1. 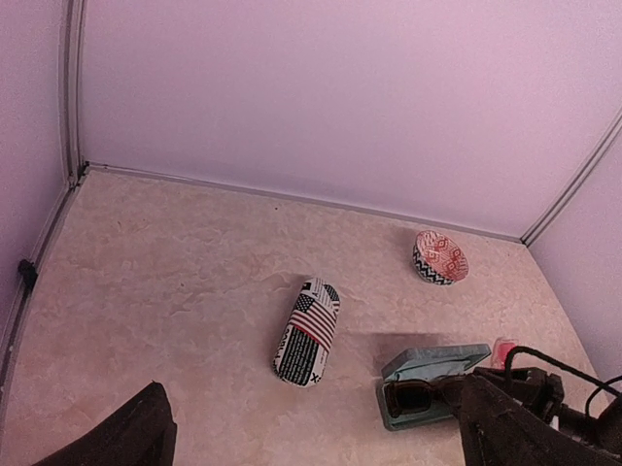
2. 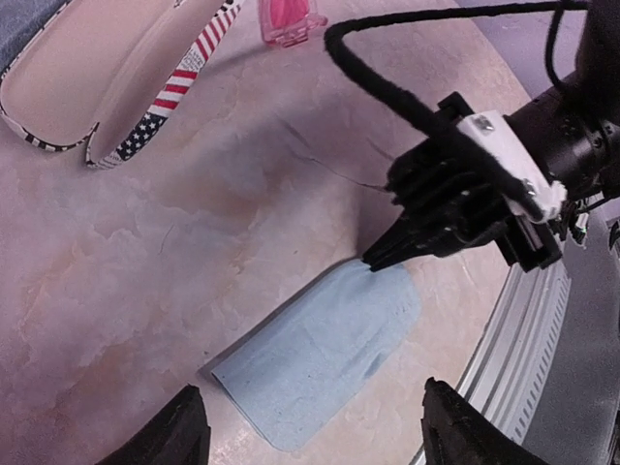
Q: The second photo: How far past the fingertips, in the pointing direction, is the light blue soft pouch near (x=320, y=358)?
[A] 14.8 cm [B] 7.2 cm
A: [B]
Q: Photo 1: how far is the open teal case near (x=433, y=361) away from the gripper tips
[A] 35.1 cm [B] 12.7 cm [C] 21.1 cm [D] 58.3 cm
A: [A]
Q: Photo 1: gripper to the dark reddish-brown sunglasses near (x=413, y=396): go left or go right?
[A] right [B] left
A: [A]
